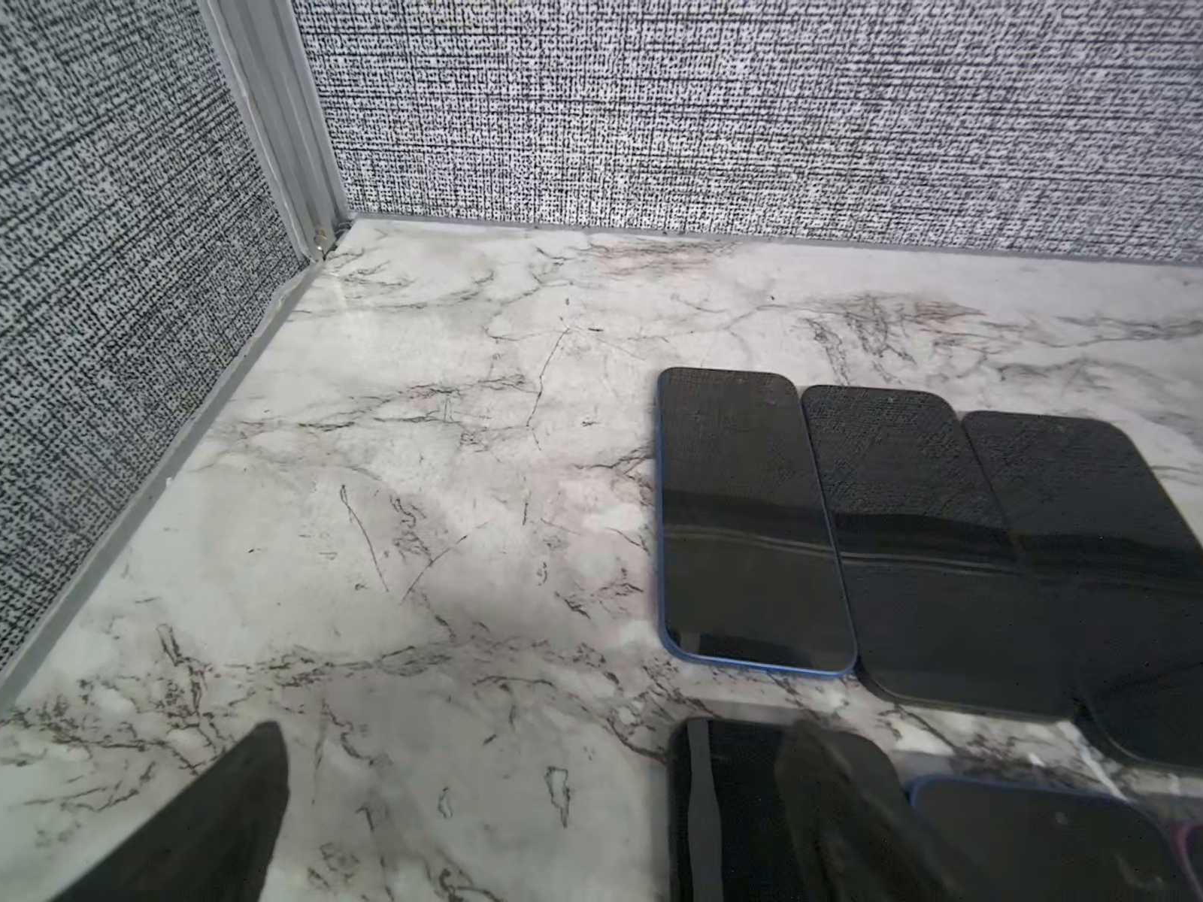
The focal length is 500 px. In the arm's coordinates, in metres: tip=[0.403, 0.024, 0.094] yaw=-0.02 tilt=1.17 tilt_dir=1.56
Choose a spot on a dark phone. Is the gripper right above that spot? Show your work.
Dark phone: pixel (1062, 843)
Where the gripper would land: (532, 824)
Gap right in the picture ≈ 0.157 m
Gap up in the picture ≈ -0.009 m
Picture right, in the arm's axes = (cos(yaw), sin(yaw)) = (cos(-0.02), sin(-0.02)) = (1.000, -0.020)
Picture up, in the arm's axes = (-sin(yaw), cos(yaw)) = (0.020, 1.000)
Move = gap right × picture right + gap up × picture up = 0.157 × (1.000, -0.020) + (-0.009) × (0.020, 1.000) = (0.157, -0.012) m
Target = tip + move = (0.403, 0.024) + (0.157, -0.012) = (0.560, 0.012) m
Length of the move = √(0.157² + (-0.012)²) = 0.157 m
Lined up (within 0.02 m)? 0.157 ≥ 0.02, so no
